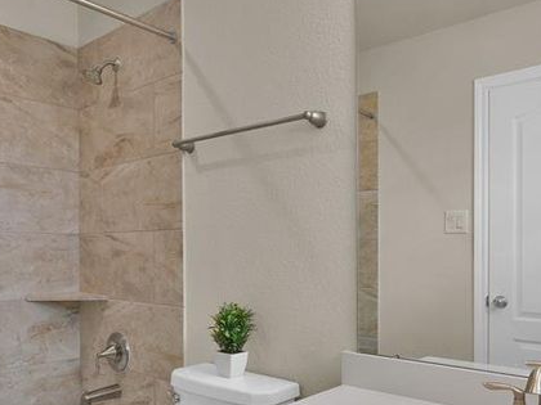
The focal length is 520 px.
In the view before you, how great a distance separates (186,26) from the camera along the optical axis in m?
2.16

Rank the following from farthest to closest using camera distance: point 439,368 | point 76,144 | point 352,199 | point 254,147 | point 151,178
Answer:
point 76,144, point 151,178, point 254,147, point 352,199, point 439,368

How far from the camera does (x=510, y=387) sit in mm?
1001

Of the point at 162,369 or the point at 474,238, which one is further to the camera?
the point at 162,369

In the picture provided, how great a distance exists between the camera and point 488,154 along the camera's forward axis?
129 cm

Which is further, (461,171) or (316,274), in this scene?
(316,274)

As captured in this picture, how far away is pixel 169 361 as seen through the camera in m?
2.10

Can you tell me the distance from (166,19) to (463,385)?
1783 millimetres

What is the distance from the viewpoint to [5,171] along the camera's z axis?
2423 mm

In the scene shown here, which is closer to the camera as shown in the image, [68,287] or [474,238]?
[474,238]

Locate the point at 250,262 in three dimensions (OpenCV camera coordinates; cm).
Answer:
(-7, 22, 184)

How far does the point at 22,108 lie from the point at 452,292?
211cm

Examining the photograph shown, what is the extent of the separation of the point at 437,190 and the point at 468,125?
176mm

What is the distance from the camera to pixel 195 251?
204cm

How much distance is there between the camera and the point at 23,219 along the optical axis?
96.9 inches

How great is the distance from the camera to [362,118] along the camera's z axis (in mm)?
1554

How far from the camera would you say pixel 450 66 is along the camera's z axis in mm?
1393

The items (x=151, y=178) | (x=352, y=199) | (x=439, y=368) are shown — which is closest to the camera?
(x=439, y=368)

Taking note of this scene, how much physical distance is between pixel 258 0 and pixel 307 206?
735 millimetres

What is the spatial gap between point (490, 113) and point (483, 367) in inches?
24.4

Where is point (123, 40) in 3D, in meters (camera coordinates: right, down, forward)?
(-0.66, -0.72, 2.47)

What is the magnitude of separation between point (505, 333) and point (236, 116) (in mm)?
1163

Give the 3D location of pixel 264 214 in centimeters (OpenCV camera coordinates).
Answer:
(-2, 5, 180)
